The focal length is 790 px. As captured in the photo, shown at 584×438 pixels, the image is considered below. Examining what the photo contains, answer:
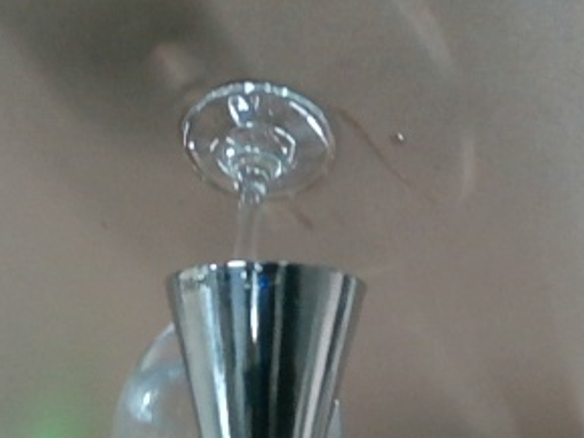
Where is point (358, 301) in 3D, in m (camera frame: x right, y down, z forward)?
(0.013, 0.016, 0.148)

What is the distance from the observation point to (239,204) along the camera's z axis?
15.37 inches

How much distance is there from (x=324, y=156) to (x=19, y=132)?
0.456ft

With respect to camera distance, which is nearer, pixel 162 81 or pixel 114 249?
pixel 162 81

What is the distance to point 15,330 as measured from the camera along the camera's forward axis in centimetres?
48.8

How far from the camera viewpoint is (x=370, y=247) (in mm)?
410

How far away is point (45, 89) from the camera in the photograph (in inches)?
13.42

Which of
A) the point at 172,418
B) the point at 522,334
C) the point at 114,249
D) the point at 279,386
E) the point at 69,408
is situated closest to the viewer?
the point at 279,386

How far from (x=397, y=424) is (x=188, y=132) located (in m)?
0.31

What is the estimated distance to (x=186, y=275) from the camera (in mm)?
143

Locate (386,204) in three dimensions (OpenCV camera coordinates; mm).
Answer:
(47, -6, 385)

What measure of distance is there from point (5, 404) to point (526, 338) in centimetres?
37.0

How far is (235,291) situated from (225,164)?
0.23 meters

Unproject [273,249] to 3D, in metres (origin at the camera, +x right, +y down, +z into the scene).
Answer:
(-0.009, 0.017, 0.416)

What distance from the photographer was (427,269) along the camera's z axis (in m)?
0.42

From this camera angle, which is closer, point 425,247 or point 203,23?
point 203,23

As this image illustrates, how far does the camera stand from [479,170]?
1.191 feet

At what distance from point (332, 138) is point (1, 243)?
19.4cm

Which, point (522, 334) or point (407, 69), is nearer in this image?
point (407, 69)

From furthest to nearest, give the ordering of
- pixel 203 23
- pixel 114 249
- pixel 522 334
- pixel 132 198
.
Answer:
pixel 522 334 → pixel 114 249 → pixel 132 198 → pixel 203 23

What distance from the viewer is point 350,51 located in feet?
1.04

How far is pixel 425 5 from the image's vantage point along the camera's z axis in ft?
0.98

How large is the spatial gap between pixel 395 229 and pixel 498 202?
0.05 metres
